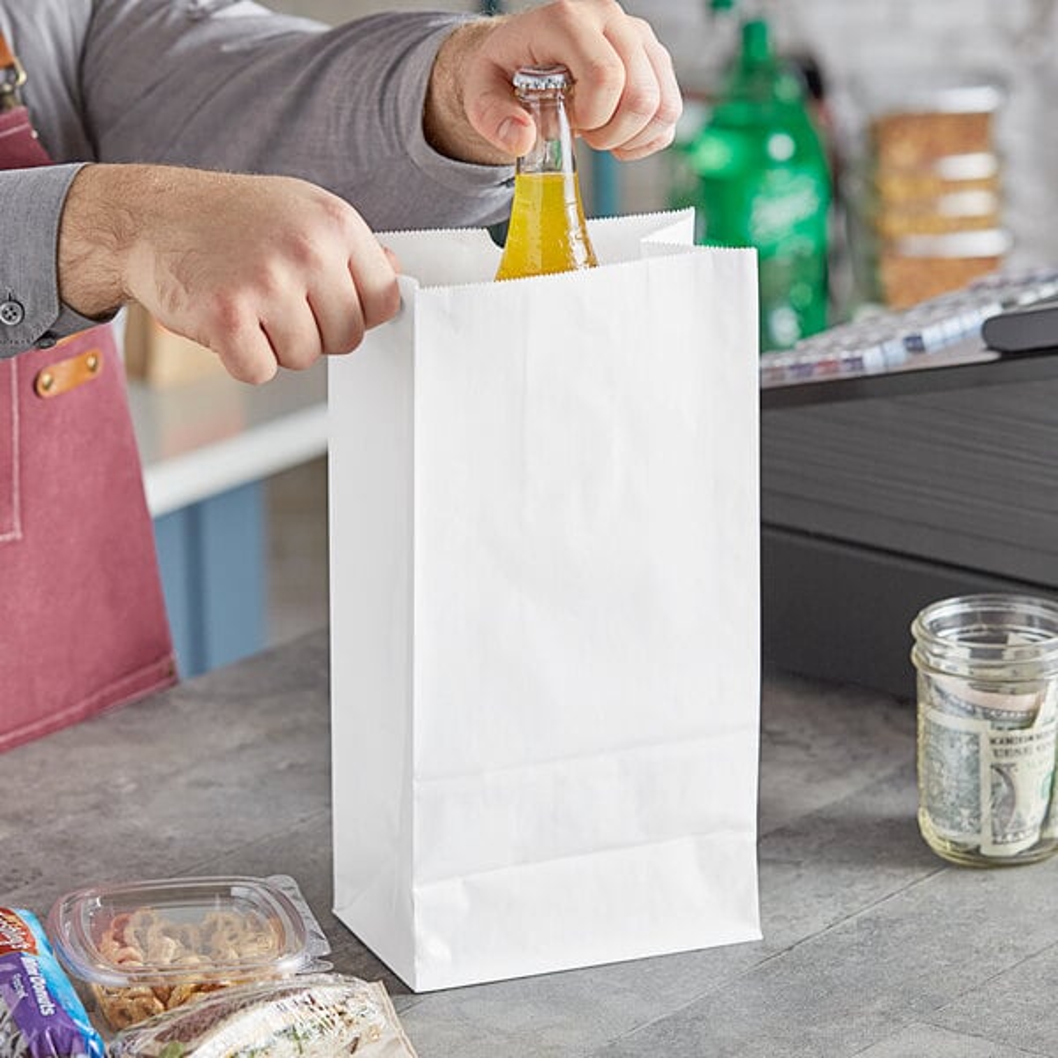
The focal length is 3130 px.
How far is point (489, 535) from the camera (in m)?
1.276
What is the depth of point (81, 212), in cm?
132.1
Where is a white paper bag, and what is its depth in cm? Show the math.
Location: (547, 610)
Edge pixels: (526, 970), (595, 224)
Size in the image = √((595 - 526)² + (970 - 224)²) = 749 px
True size ≈ 31.2 cm
Depth = focal length × true size / size in the image = 3130 × 31.2 / 749 = 130.4 cm
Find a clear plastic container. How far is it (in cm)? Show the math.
Location: (178, 940)
Edge pixels: (59, 954), (316, 926)
Size in the image = √((316 - 59)² + (954 - 926)²) = 259 px
True size ≈ 10.9 cm
Depth = focal length × true size / size in the image = 3130 × 10.9 / 259 = 131.7 cm
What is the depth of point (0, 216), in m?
1.336
